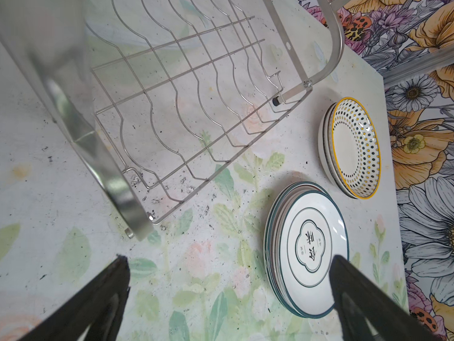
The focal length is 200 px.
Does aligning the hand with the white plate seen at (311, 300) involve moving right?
Yes.
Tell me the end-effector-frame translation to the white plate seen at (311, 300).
Right by 12.7 centimeters, down by 25.0 centimeters, forward by 12.7 centimeters.
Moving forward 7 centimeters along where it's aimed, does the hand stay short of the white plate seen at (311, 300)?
Yes.
